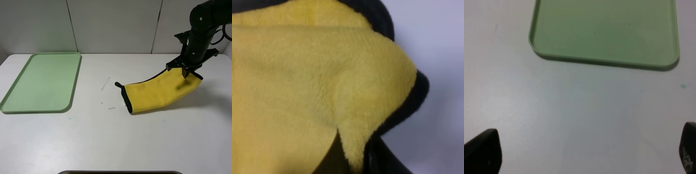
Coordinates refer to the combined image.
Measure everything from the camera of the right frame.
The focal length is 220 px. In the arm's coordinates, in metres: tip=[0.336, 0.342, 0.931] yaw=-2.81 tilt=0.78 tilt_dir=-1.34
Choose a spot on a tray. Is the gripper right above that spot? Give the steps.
Tray: pixel (605, 61)
Going straight down, the gripper lands at: (570, 161)
Error right in the picture ≈ 0.057 m
Error up in the picture ≈ 0.160 m
Picture right, in the arm's axes = (cos(yaw), sin(yaw)) = (cos(-2.81), sin(-2.81)) = (-0.946, -0.326)
Picture up, in the arm's axes = (-sin(yaw), cos(yaw)) = (0.326, -0.946)
Move = error right × picture right + error up × picture up = 0.057 × (-0.946, -0.326) + 0.160 × (0.326, -0.946) = (-0.002, -0.170) m
New position = tip + move = (0.336, 0.342) + (-0.002, -0.170) = (0.334, 0.172) m
Distance to move = √((-0.002)² + (-0.170)²) = 0.170 m
Lined up (within 0.02 m)? 0.170 ≥ 0.02, so no
